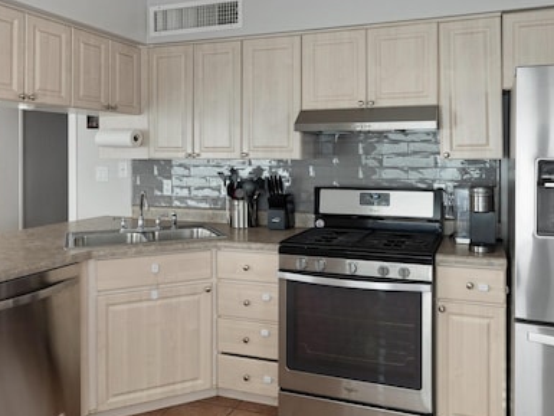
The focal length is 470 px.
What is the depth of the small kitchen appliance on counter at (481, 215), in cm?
243.6
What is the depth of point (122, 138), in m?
3.309
